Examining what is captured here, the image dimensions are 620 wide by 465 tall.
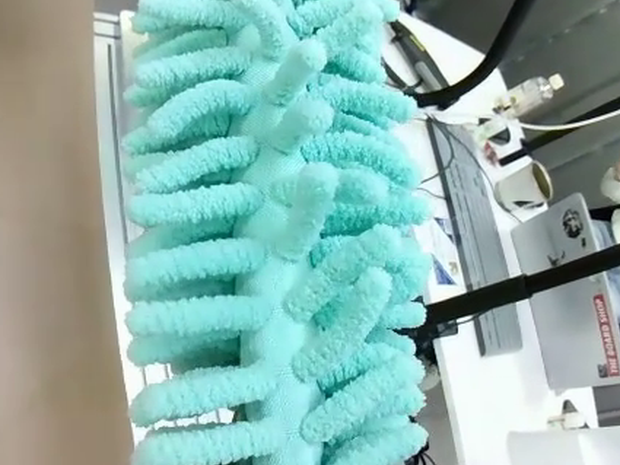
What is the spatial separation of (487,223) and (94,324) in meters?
0.672

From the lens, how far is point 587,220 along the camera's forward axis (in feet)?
2.686

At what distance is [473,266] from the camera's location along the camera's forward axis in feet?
2.638

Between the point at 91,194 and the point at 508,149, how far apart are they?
0.858 meters

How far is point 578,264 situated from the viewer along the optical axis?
0.399 metres

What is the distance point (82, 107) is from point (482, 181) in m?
0.683

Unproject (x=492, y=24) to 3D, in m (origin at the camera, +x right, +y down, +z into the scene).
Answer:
(0.866, -0.993, 2.265)

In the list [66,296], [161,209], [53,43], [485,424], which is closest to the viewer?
[161,209]

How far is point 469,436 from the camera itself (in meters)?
0.714

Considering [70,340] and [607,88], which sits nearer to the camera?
[70,340]

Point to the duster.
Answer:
(274,225)

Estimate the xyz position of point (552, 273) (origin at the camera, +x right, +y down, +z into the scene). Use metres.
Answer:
(0.206, 0.031, 0.415)

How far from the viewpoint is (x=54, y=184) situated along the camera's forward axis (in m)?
0.469

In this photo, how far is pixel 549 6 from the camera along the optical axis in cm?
209.4

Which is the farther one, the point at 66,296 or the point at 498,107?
the point at 498,107

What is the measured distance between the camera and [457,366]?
744 mm

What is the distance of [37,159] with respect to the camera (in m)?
0.466

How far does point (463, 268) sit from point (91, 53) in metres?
0.606
